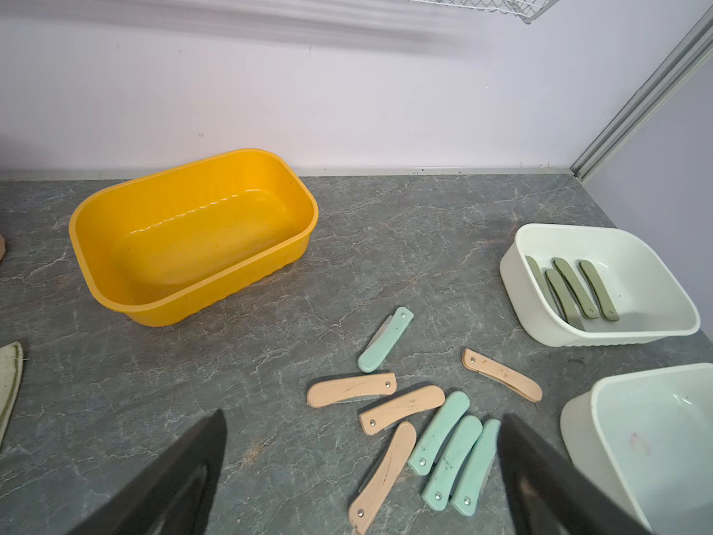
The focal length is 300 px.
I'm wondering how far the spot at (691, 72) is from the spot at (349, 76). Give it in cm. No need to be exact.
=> 60 cm
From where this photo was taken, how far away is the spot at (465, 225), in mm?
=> 515 mm
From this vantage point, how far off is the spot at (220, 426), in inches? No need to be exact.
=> 4 in
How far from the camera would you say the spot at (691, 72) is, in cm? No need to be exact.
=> 53 cm
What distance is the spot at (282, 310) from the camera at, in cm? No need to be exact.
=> 37 cm
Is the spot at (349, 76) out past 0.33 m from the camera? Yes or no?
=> Yes
